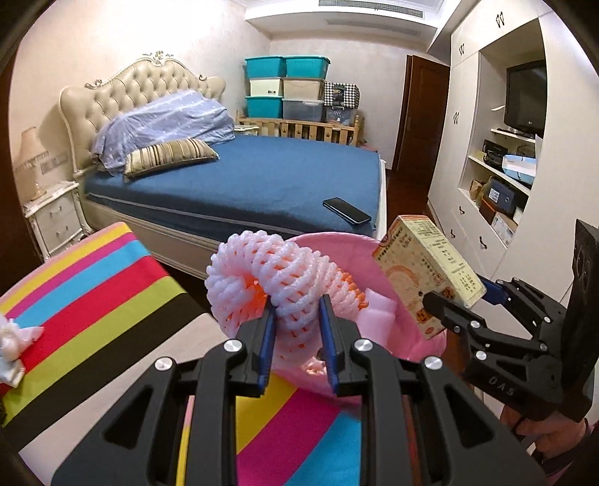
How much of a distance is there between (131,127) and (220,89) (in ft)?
5.35

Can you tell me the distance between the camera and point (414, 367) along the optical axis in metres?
0.07

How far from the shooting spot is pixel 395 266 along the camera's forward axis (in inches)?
7.36

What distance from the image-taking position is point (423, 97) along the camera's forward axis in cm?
255.6

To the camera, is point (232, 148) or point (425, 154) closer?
point (232, 148)

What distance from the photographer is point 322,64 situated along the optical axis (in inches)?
91.07

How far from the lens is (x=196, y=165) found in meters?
1.13

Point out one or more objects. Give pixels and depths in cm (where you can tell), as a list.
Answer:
- foam net (276, 288)
- striped table (111, 299): 21.7 cm
- crumpled white tissue (15, 347)
- bin (397, 329)

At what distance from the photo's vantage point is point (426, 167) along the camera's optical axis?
10.182 ft

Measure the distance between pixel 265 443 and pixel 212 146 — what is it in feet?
6.06

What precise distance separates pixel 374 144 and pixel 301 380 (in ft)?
12.76

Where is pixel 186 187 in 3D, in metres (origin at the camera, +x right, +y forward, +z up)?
(-0.473, 0.866, 0.246)

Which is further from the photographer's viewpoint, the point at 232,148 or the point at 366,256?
the point at 232,148

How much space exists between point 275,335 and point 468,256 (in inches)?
60.87

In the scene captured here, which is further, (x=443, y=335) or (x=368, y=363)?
(x=443, y=335)

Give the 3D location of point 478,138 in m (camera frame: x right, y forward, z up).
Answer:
(1.407, 1.258, 0.851)

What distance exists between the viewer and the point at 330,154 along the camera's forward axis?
151.0cm

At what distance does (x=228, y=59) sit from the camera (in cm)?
227.7
